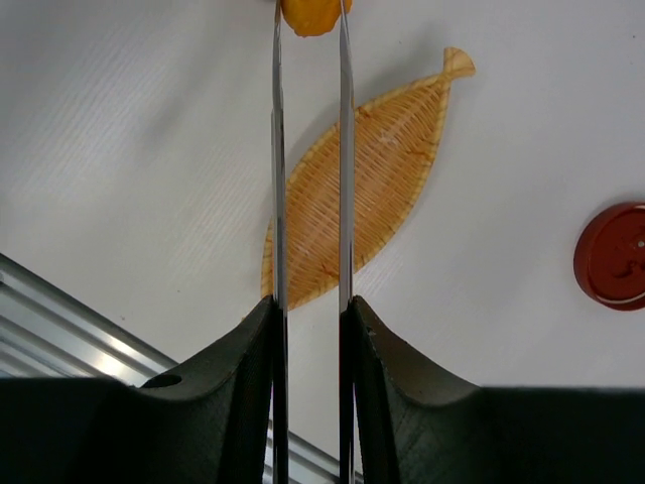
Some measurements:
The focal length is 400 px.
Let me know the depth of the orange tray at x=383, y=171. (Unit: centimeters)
~37.0 cm
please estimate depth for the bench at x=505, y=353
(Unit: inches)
~17.4 in
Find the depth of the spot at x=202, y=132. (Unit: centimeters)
~35.2 cm
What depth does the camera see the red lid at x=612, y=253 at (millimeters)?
~416 mm
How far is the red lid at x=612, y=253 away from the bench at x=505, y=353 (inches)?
~6.1 in
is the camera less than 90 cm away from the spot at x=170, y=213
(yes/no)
yes
